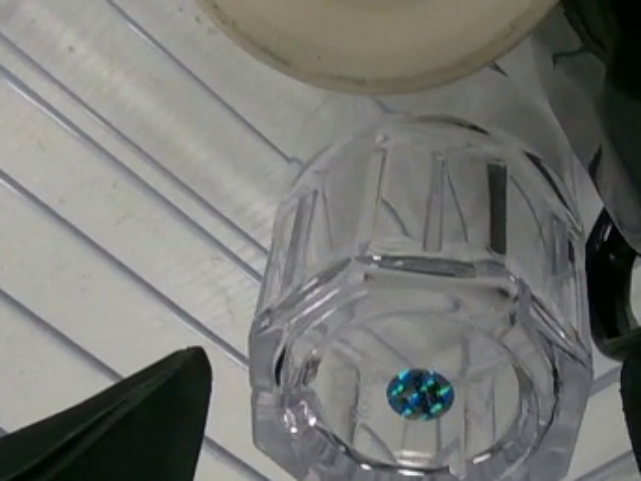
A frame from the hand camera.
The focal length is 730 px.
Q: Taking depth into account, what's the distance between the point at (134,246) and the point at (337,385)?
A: Approximately 16 centimetres
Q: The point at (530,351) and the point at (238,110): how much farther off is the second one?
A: Approximately 11 centimetres
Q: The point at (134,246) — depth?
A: Approximately 28 centimetres
